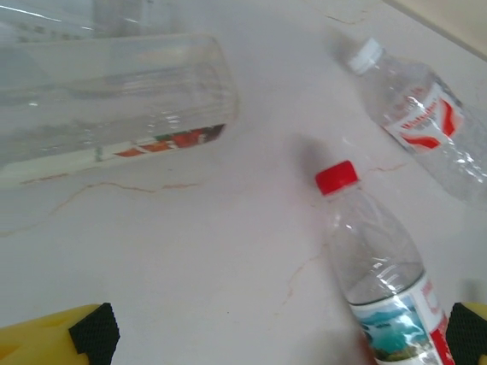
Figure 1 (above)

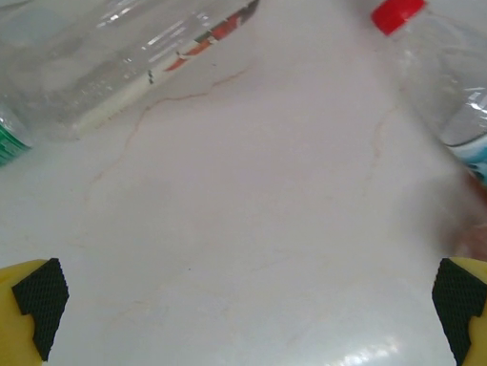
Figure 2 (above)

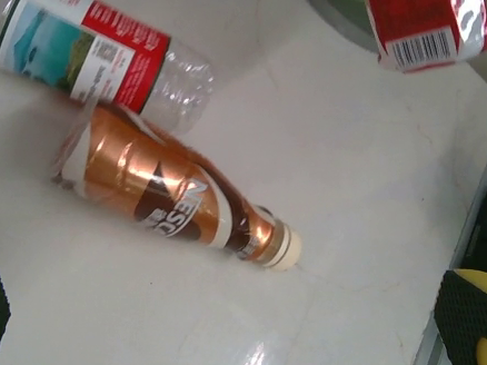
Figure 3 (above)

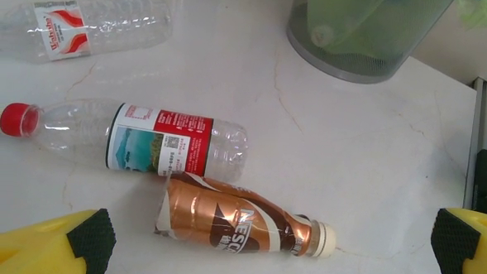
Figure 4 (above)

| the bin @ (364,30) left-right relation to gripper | right |
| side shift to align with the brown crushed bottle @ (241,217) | left by 0.022 m |
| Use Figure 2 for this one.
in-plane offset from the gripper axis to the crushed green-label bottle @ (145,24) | left by 0.047 m, then up by 0.044 m |
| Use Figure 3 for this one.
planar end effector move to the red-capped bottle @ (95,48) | left by 0.071 m, then up by 0.004 m |
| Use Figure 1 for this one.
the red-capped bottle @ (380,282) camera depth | 0.239 m |
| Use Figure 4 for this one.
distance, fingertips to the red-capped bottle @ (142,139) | 0.233 m |
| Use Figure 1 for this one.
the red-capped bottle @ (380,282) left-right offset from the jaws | right by 0.074 m |
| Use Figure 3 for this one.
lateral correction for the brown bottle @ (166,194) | left |
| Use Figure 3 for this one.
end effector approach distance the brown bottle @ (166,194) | 0.126 m |
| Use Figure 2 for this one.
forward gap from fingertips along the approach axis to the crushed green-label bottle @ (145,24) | 0.110 m |
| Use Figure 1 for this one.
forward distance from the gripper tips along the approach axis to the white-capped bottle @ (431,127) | 0.243 m |
